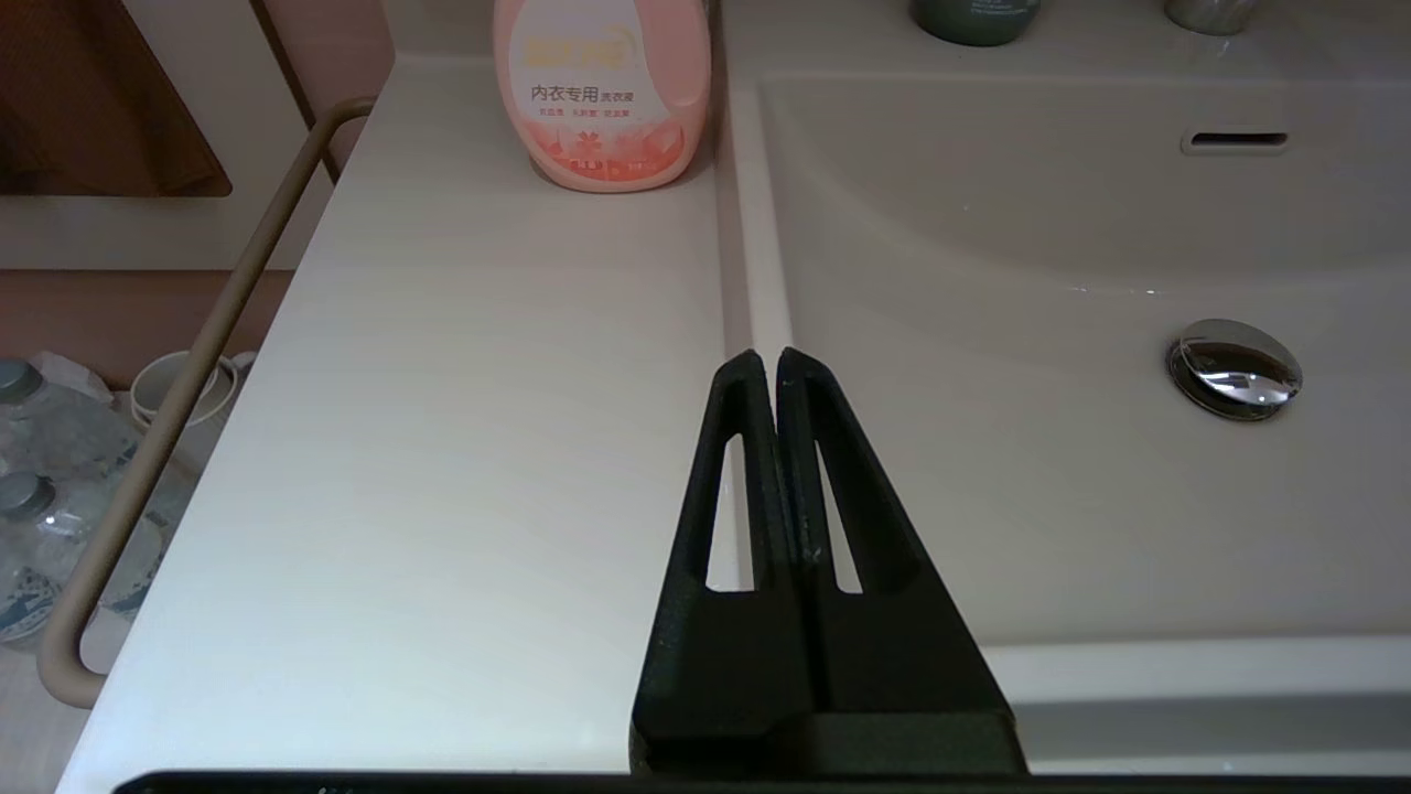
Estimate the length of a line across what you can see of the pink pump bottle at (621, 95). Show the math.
Actual size ~ 11.5 cm
Endpoints: (502, 95), (708, 95)
Apparent size = 708 - 502 = 206 px
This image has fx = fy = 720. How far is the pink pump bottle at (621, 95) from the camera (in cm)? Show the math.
Depth = focal length * actual size / apparent size = 720 * 11.5 / 206 = 40.2 cm
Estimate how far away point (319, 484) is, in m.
0.33
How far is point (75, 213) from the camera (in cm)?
62.2
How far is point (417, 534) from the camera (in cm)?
31.3
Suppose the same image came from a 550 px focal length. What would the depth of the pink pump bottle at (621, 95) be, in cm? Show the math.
Depth = focal length * actual size / apparent size = 550 * 11.5 / 206 = 30.7 cm
